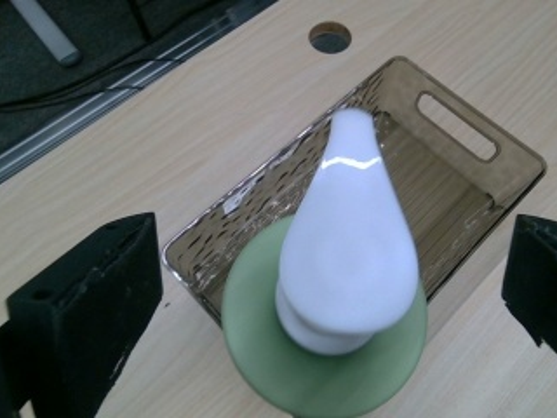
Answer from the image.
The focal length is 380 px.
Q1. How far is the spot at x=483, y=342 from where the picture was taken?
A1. roughly 30.7 cm

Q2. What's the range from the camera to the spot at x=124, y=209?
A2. roughly 36.7 cm

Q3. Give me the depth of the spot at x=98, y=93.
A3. roughly 119.2 cm

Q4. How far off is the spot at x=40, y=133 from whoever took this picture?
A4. roughly 114.9 cm

